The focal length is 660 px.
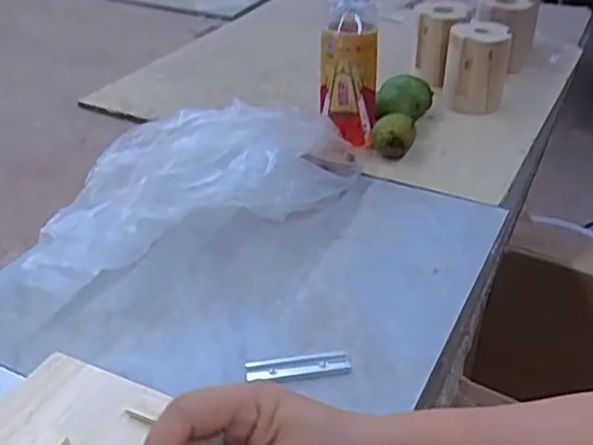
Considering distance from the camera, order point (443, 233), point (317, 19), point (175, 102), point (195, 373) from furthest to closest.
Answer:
point (317, 19)
point (175, 102)
point (443, 233)
point (195, 373)

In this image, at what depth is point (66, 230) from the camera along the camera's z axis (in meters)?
0.551

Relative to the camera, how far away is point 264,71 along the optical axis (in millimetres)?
982

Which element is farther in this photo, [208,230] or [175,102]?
[175,102]

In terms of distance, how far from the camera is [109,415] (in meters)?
0.431

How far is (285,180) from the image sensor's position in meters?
0.627

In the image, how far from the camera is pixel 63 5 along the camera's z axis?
1.284m

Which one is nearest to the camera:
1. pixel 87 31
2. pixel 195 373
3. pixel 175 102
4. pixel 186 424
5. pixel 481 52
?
pixel 186 424

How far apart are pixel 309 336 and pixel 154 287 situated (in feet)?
0.499

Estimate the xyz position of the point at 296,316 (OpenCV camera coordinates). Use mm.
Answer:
(0, 80, 562)

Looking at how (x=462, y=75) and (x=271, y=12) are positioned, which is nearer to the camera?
(x=462, y=75)

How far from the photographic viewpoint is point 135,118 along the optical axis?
90.2 centimetres

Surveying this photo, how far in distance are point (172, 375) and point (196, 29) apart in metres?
0.856

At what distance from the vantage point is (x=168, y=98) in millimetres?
971

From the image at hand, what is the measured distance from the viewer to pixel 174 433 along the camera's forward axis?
0.935 feet

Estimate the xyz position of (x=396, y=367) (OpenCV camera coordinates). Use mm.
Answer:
(77, 111, 505)

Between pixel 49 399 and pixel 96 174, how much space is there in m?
0.213

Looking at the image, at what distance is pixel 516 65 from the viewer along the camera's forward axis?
0.996 m

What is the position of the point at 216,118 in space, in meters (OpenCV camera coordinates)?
(-0.076, -0.099, 0.636)

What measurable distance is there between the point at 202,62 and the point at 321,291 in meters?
0.626

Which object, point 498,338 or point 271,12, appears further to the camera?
point 271,12

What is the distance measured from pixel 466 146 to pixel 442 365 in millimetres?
368

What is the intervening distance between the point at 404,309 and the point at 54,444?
0.944ft
